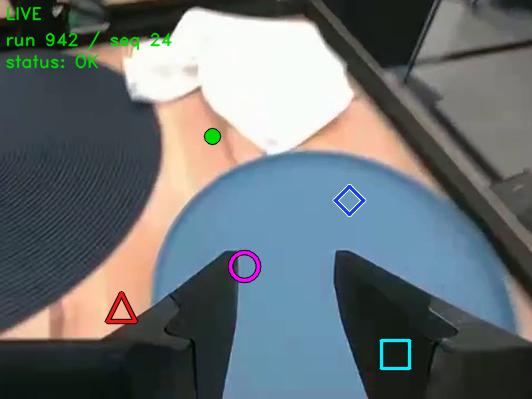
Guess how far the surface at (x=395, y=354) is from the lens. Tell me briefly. The depth is 2.8in.
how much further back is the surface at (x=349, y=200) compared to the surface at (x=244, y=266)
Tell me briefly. Close to 1.8in.
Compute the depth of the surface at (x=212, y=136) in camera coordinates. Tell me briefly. 15.1in.
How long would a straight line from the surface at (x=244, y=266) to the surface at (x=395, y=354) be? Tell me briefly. approx 9.0in
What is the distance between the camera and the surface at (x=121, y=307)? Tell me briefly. Close to 10.5in.
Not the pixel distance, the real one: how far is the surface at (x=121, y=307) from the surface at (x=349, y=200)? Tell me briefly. ~8.6in
